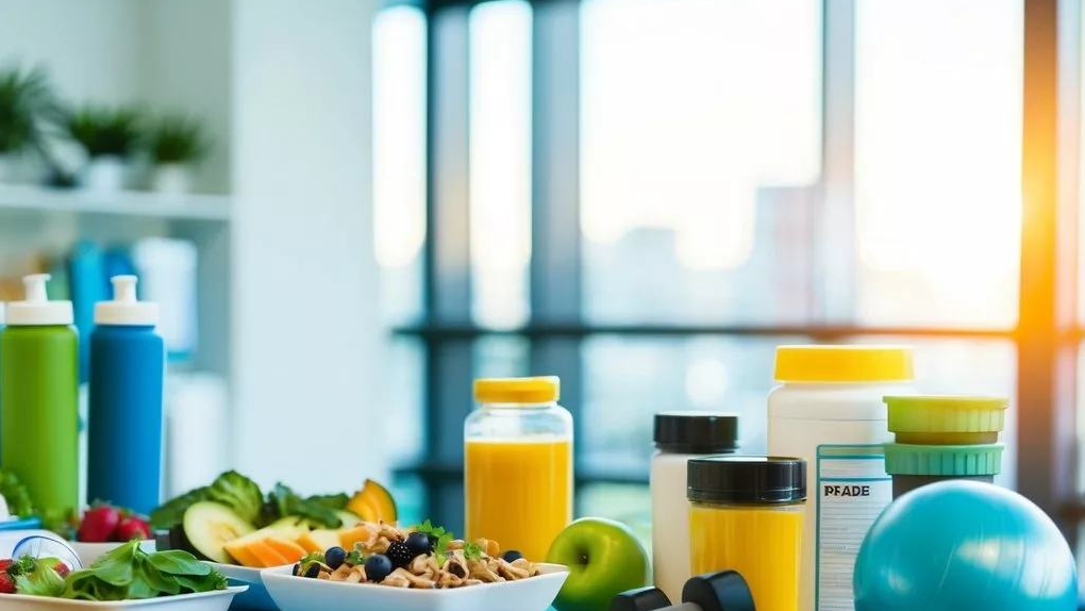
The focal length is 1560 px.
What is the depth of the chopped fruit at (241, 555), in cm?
160.6
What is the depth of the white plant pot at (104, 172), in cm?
448.8
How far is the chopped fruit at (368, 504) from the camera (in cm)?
177.7
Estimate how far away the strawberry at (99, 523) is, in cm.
171.4
